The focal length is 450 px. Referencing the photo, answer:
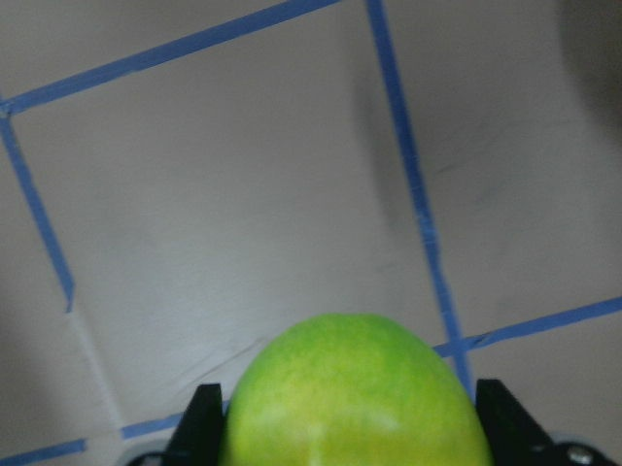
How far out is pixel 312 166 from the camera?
0.940 ft

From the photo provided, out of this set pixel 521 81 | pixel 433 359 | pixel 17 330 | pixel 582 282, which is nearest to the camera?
pixel 433 359

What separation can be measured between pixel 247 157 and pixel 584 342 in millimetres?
257

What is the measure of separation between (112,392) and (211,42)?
0.25 meters

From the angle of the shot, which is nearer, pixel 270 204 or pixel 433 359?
pixel 433 359

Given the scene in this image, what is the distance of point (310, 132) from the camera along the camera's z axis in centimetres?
28.2

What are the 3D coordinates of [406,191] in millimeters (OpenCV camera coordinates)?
(60, -26, 288)

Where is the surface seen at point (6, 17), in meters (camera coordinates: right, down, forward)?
(-0.188, -0.132, 0.274)

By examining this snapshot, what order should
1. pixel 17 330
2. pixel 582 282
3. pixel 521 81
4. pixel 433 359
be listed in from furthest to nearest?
1. pixel 17 330
2. pixel 582 282
3. pixel 521 81
4. pixel 433 359

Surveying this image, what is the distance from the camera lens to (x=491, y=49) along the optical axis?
0.880 feet

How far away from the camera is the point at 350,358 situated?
0.406 ft

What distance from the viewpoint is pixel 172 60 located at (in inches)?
10.87

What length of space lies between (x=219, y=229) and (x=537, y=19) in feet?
0.76

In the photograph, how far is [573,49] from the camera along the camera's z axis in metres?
0.27

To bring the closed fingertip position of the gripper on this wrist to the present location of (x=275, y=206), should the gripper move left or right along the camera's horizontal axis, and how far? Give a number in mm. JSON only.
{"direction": "left", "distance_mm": 36}

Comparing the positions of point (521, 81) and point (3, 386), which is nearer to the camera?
point (521, 81)

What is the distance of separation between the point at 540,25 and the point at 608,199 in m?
0.12

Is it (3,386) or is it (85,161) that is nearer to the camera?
(85,161)

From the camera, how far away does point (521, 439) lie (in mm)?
114

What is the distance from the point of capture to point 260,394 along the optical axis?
12.3 centimetres

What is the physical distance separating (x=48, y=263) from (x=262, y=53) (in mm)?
200

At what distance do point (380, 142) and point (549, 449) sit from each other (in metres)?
0.20

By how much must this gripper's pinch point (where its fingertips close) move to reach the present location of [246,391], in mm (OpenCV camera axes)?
(-31, -12, -32)

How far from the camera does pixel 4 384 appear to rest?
1.074ft

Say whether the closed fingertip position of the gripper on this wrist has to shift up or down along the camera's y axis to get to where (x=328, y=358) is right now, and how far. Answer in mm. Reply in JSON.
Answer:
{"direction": "up", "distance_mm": 23}

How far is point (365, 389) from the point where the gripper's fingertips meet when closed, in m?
0.05

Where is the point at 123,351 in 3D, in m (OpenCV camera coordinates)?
(-0.133, 0.084, 0.318)
